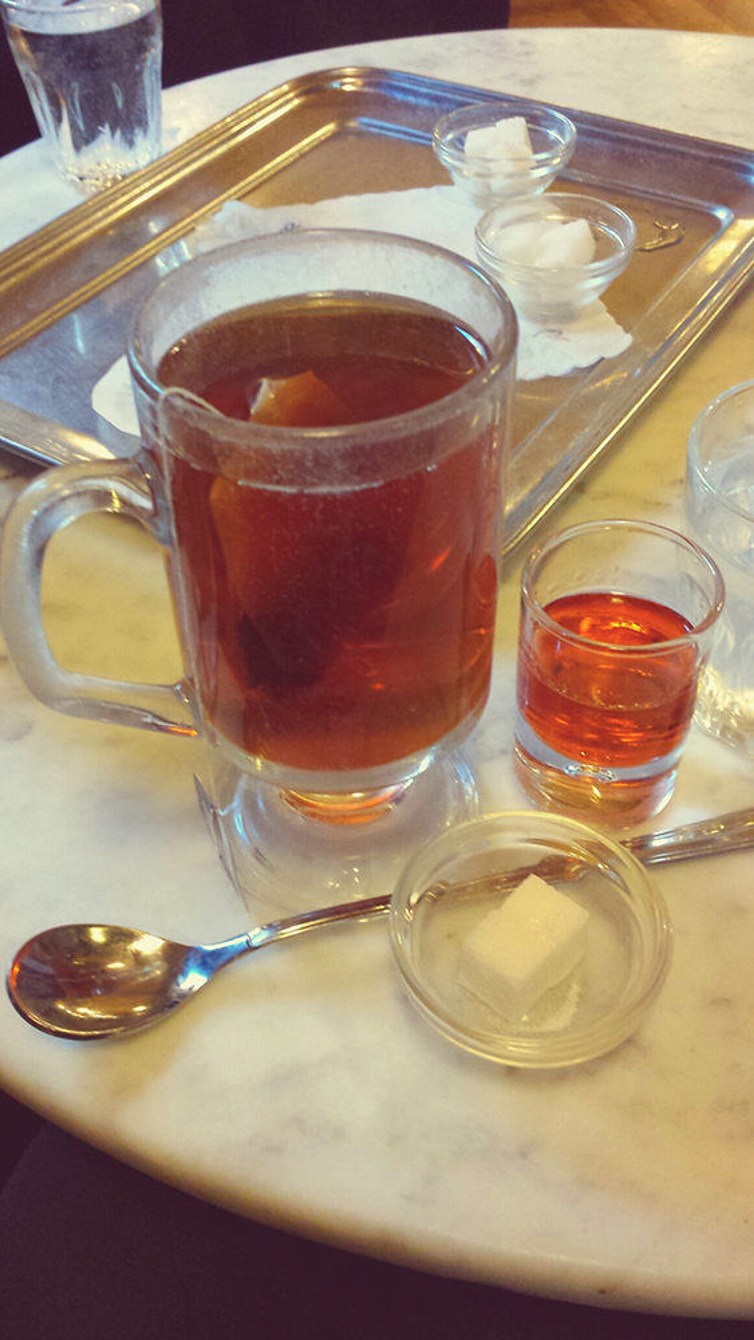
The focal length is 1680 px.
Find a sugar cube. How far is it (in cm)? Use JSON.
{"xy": [524, 948], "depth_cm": 34.0}
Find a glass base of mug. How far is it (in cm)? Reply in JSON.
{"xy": [331, 836], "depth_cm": 39.2}
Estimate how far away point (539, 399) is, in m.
0.513
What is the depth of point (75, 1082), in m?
0.335
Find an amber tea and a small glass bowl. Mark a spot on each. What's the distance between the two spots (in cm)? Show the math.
Amber tea: pixel (335, 556), depth ≈ 32.6 cm
Small glass bowl: pixel (484, 889), depth ≈ 36.7 cm
Difference across the image ≈ 7.7 cm
Depth difference = 36.7 - 32.6 = 4.1 cm
Straight-line distance = sqrt(difference across the image^2 + depth difference^2) = sqrt(7.7^2 + 4.1^2) = 8.7 cm
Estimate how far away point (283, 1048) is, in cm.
34.1
